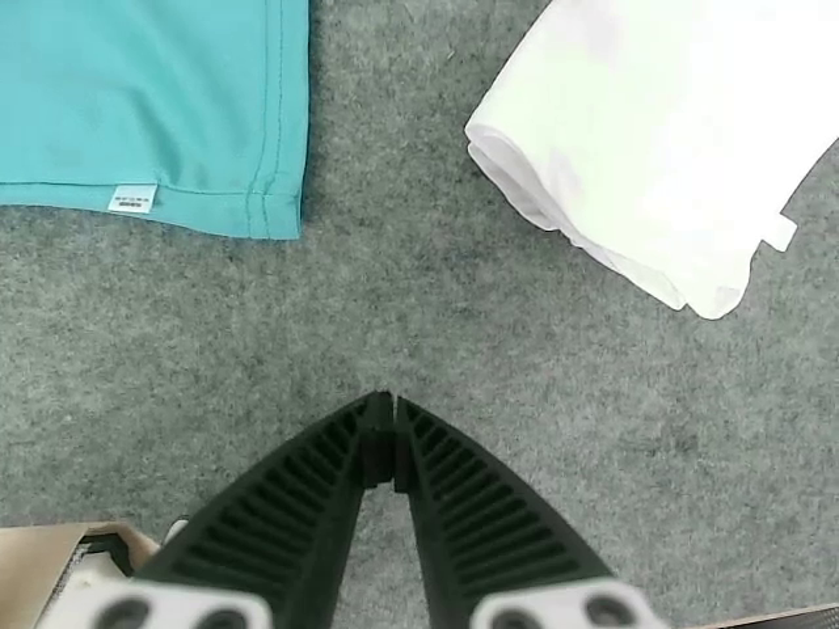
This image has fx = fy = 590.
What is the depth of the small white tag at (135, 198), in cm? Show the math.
Actual size ≈ 1.6 cm
Edges: (112, 198), (154, 198)
Apparent size = 154 − 112 = 42 px
Depth = focal length × actual size / apparent size = 590 × 1.6 / 42 = 22.5 cm
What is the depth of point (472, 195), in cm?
26.3
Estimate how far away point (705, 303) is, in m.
0.25
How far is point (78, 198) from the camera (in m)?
0.22
